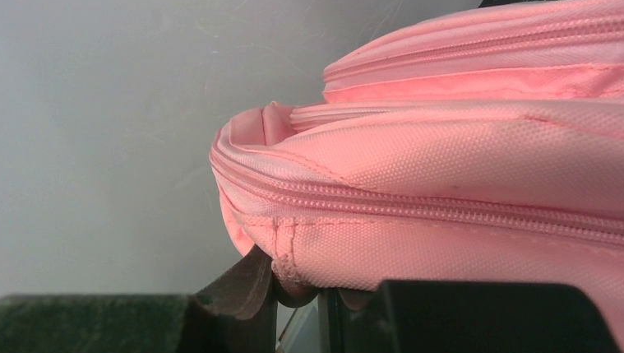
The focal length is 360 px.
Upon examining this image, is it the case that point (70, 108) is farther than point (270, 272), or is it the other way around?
point (70, 108)

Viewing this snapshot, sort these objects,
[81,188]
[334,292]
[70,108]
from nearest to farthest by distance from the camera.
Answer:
[334,292]
[70,108]
[81,188]

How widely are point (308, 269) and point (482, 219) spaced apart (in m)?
0.042

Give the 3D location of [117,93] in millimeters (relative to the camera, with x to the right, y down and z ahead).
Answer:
(-246, -105, 446)

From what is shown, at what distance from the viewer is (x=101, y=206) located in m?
0.503

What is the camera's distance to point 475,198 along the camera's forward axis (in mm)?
82

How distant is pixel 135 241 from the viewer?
21.64 inches

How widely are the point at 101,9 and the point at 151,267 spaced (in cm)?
38.7

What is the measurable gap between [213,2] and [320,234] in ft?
1.452

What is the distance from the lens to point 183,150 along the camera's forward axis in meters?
0.514

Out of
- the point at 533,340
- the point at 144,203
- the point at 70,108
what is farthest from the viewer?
the point at 144,203

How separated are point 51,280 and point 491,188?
0.643 m

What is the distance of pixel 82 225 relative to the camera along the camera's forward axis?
1.657 ft

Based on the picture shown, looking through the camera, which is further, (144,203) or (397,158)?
(144,203)

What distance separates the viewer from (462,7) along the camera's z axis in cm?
57.8

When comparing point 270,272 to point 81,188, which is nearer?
point 270,272

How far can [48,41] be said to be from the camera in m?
0.395

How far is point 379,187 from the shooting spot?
0.084 m

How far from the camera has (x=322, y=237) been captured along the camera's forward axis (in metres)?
0.085

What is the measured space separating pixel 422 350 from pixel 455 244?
0.054 m

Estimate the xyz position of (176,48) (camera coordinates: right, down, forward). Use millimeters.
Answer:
(-172, -162, 450)

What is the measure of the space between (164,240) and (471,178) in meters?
0.572

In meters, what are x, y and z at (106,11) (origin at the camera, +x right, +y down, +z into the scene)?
(-0.235, -0.188, 0.404)
